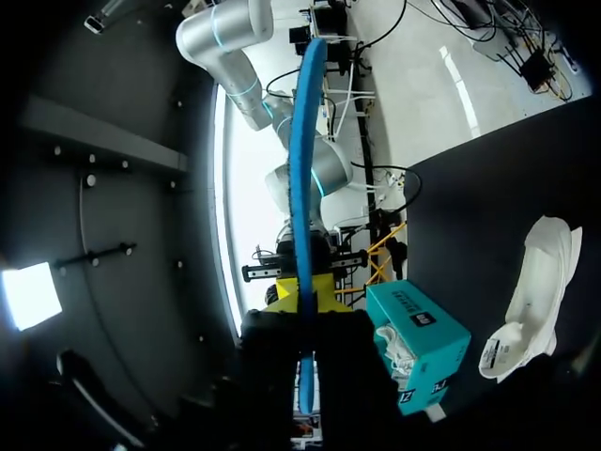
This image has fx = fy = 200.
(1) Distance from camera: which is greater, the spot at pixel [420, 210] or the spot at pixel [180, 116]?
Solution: The spot at pixel [180, 116] is further.
